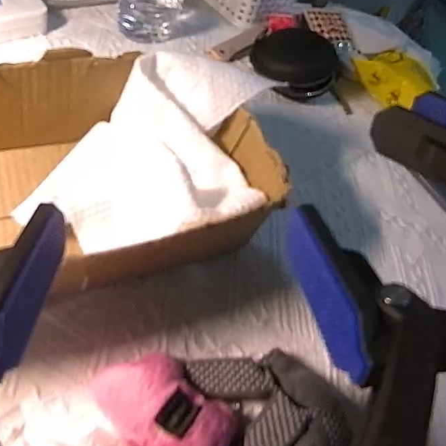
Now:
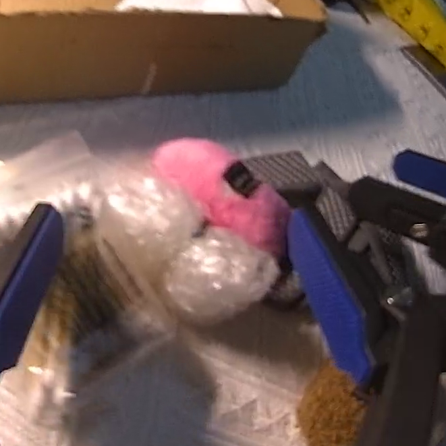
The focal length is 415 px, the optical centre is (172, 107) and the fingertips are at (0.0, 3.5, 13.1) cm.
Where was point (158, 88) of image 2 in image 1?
[96, 282]
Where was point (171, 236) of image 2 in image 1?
out of view
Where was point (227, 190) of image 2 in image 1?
[160, 433]
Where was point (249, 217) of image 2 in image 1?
out of view
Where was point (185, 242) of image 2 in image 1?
out of view
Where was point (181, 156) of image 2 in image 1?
[114, 395]
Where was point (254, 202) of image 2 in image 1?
[188, 440]
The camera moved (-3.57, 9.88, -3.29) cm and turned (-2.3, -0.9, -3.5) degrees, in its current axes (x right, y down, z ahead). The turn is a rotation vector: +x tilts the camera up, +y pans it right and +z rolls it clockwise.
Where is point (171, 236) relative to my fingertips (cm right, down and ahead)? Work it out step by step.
Match in image 1: out of view, so can't triangulate
Depth by eye ≈ 14.5 cm
Right of the camera ≈ 0.0 cm
Down from the camera ≈ 4.7 cm
From the fingertips = (right, down, depth) − fingertips = (0.0, 4.7, 14.5) − (0.0, 3.5, 13.1) = (0.0, 1.2, 1.4) cm
Would the fingertips close on that exact spot? maybe
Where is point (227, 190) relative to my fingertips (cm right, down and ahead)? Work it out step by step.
Match in image 1: (160, 433)
Lens distortion: too large to triangulate
Depth by eye ≈ 17.7 cm
Right of the camera = (x − centre x) × depth / focal length = (227 − 172) × 17.7 / 415 = 2.3 cm
Down from the camera = (y − centre y) × depth / focal length = (190 − 107) × 17.7 / 415 = 3.5 cm
From the fingertips = (right, down, depth) − fingertips = (2.3, 3.5, 17.7) − (0.0, 3.5, 13.1) = (2.3, 0.0, 4.6) cm
Would the fingertips close on that exact spot? no
